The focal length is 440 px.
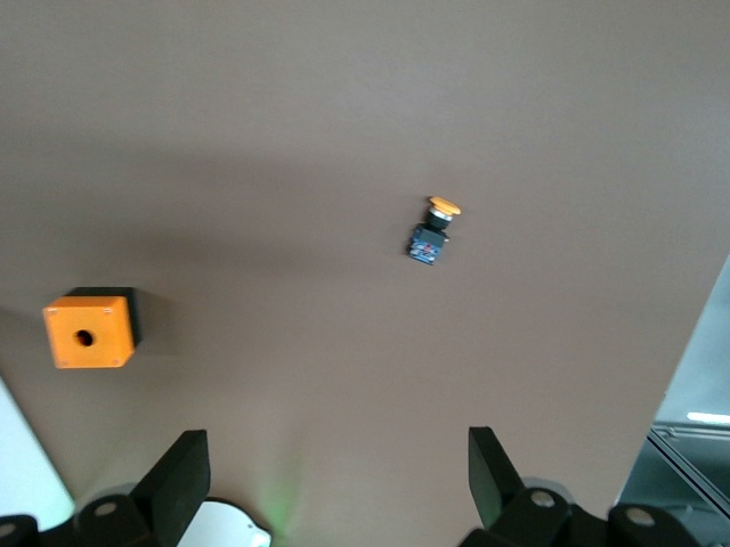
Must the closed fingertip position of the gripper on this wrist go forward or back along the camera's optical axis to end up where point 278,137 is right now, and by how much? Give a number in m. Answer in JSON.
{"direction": "forward", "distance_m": 0.342}

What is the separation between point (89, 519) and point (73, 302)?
480 millimetres

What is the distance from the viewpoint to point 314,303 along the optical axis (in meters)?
0.578

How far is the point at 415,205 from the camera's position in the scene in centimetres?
54.8

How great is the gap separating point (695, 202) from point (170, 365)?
0.733 m

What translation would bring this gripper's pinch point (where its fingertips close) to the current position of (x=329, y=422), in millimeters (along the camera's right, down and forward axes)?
(-45, 155, 479)

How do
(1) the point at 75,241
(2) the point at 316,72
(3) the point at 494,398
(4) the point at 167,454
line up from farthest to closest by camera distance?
(3) the point at 494,398 → (1) the point at 75,241 → (2) the point at 316,72 → (4) the point at 167,454

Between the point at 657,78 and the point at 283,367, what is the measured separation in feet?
1.946

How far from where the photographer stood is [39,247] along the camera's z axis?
52.0cm

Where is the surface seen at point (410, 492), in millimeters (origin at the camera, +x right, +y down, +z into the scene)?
(68, 350, 705)

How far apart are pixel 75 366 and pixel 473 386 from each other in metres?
0.517

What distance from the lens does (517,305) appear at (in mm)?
609

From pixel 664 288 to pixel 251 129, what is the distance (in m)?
0.597

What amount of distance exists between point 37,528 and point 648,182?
664 millimetres

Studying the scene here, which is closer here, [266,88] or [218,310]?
[266,88]

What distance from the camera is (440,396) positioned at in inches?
25.47

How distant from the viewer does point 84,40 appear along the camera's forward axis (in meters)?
0.454

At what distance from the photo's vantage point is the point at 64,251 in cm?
52.4

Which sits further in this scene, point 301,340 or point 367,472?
point 367,472

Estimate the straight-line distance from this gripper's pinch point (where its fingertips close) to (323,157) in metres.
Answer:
0.408

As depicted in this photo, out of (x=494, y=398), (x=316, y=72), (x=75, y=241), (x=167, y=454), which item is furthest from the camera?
(x=494, y=398)

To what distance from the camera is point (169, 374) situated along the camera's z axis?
0.592 m

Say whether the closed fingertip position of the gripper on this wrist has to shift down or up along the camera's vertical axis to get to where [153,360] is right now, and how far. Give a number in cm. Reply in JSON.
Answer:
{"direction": "down", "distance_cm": 5.4}

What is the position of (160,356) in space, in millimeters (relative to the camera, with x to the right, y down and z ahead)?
(-275, 107, 582)

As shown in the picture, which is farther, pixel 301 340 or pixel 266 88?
pixel 301 340

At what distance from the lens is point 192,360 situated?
58.9cm

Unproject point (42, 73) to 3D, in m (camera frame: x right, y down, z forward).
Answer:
(-0.342, -0.213, 0.461)
